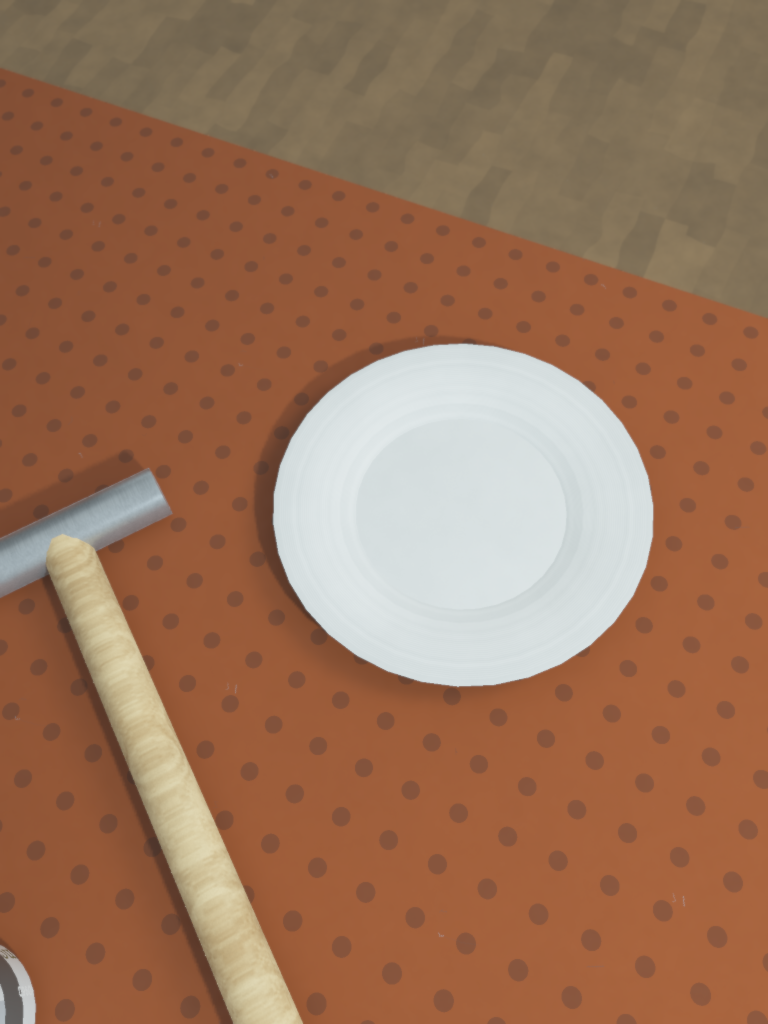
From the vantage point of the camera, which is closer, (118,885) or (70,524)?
(118,885)

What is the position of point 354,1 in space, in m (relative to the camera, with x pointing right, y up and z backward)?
(-0.061, 1.048, -1.854)

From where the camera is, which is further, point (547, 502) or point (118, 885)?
point (547, 502)

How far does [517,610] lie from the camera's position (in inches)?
17.51

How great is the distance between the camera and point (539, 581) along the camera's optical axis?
1.488 ft

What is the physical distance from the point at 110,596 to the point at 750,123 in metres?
1.65

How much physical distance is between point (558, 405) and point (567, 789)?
0.20 metres

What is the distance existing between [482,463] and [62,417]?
238mm

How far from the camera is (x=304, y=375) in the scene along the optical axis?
0.52 metres

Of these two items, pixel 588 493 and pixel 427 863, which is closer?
pixel 427 863

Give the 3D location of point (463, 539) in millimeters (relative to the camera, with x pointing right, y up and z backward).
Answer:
(41, -14, -465)

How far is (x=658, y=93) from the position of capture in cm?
171.0

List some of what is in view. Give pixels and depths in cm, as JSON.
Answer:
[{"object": "plate", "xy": [463, 515], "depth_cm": 47.1}]

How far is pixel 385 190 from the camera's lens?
163.2 cm

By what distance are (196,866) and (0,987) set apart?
0.09 m

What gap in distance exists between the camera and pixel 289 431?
501mm

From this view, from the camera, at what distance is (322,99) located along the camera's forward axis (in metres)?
1.74

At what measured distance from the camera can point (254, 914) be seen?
38.5cm
